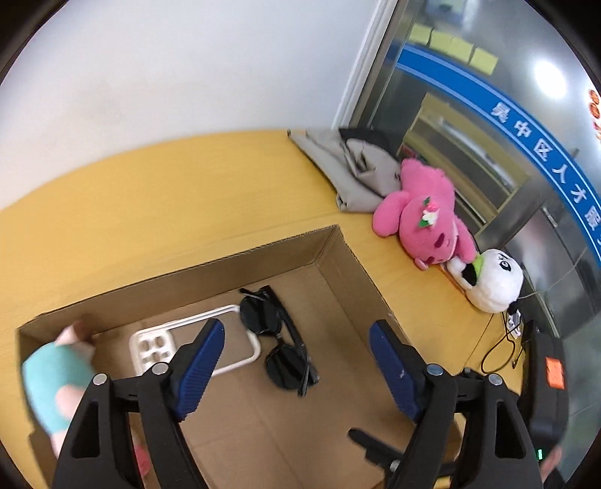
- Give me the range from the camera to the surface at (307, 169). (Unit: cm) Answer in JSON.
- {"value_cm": 53.7}
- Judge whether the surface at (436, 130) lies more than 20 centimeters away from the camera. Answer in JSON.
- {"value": true}
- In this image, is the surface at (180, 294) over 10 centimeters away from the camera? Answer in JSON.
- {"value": true}
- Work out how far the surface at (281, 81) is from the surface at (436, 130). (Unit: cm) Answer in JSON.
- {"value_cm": 50.9}
